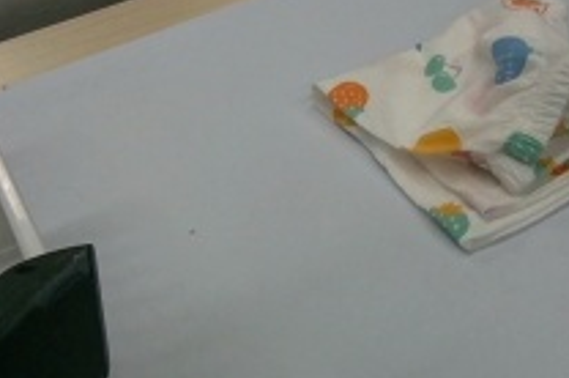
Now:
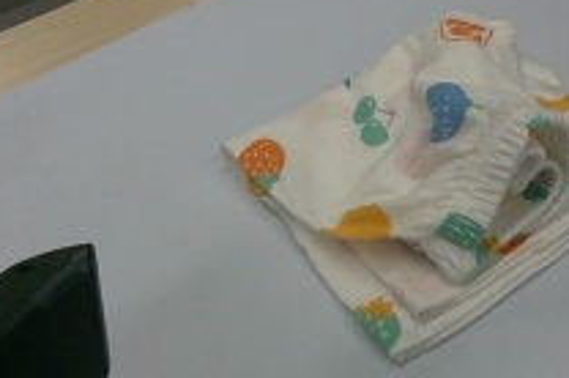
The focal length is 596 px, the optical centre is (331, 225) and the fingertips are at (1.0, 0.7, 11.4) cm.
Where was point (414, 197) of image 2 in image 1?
[482, 120]
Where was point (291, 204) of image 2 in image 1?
[374, 129]
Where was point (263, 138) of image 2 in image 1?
[349, 81]
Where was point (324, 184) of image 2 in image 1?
[401, 118]
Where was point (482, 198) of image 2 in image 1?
[542, 121]
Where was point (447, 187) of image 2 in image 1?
[511, 113]
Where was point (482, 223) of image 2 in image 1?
[541, 141]
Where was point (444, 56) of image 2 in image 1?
[507, 20]
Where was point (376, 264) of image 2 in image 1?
[446, 178]
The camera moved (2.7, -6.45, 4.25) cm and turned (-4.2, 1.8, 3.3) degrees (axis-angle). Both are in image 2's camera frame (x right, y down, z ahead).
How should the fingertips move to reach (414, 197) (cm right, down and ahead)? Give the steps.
In image 1: (482, 120)
Lens distortion: small
Without the rotation = (482, 120) rotated by (4.2, -1.8, -3.3) degrees = (457, 67)
Disparity in y = 67 - 197 = -130 px
Pixels from centre = 67 - 225 = -158 px
Depth = (focal length × move down - pixels from centre × move ahead) / disparity = (596 × (-6.45) - (-158) × 4.25) / (-130) = (-3844.2 - (-671.5)) / (-130) = -3172.7 / (-130) = 24.4 cm
Right of the camera = (x - centre x) × depth / focal length = (414 - 331) × 24.4 / 596 = 3.4 cm
Down from the camera = (y - centre y) × depth / focal length = (197 - 225) × 24.4 / 596 = -1.1 cm
From the fingertips = (right, down, depth) - fingertips = (3.4, -1.1, 24.4) - (1.0, 0.7, 11.4) = (2.4, -1.8, 13.0) cm
Between the fingers? no
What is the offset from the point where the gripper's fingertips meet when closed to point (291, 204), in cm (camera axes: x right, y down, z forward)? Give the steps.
In image 1: (374, 129)
Lens distortion: small
Without the rotation = (374, 129) rotated by (4.2, -1.8, -3.3) degrees = (349, 82)
Disparity in y = 82 - 204 = -122 px
Pixels from centre = 82 - 225 = -143 px
Depth = (focal length × move down - pixels from centre × move ahead) / disparity = (596 × (-6.45) - (-143) × 4.25) / (-122) = (-3844.2 - (-607.75)) / (-122) = -3236.45 / (-122) = 26.5 cm
Right of the camera = (x - centre x) × depth / focal length = (291 - 331) × 26.5 / 596 = -1.8 cm
Down from the camera = (y - centre y) × depth / focal length = (204 - 225) × 26.5 / 596 = -0.9 cm
From the fingertips = (right, down, depth) - fingertips = (-1.8, -0.9, 26.5) - (1.0, 0.7, 11.4) = (-2.8, -1.6, 15.1) cm
Between the fingers? no
